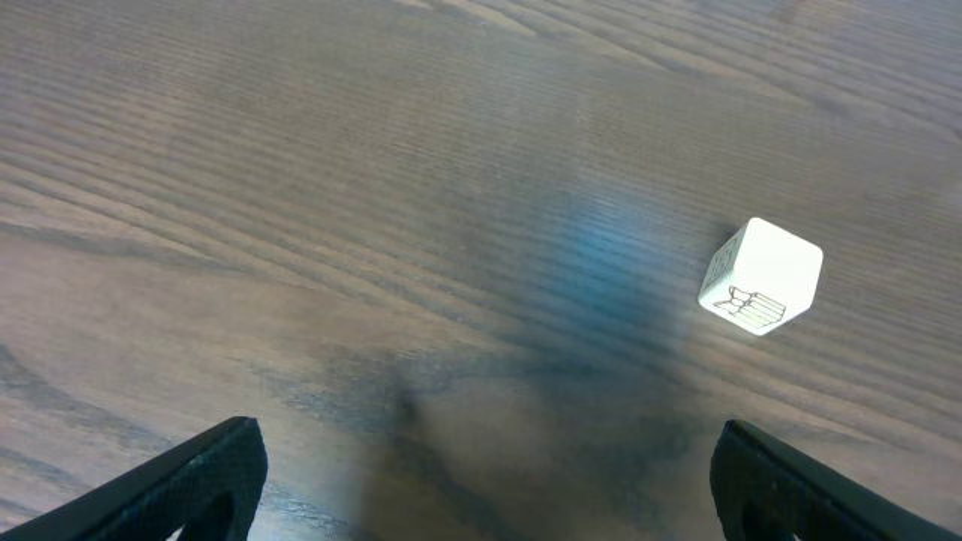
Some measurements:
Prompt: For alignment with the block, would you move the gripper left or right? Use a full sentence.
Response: With the gripper as reference, the block sits to the right.

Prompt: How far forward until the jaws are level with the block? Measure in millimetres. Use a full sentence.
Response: The block lies ahead of the gripper tips, along the gripper axis, by 89 millimeters.

